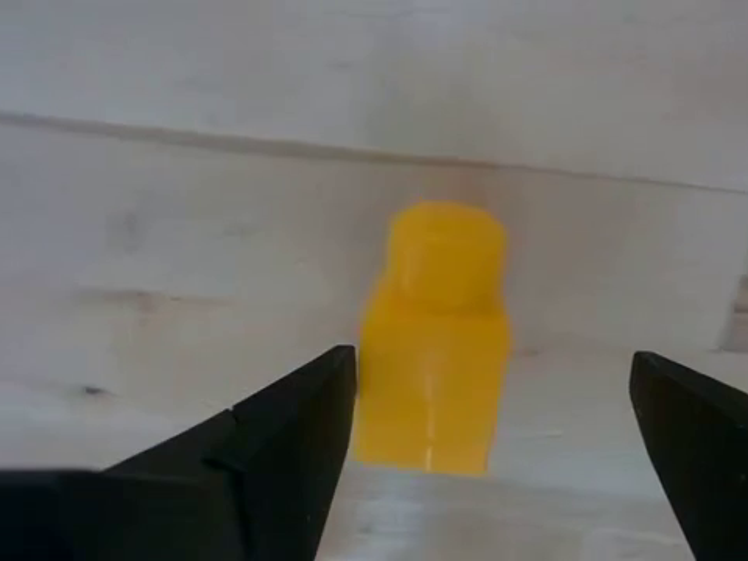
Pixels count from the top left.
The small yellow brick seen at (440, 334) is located 0.6 inches from the end effector's fingertips.
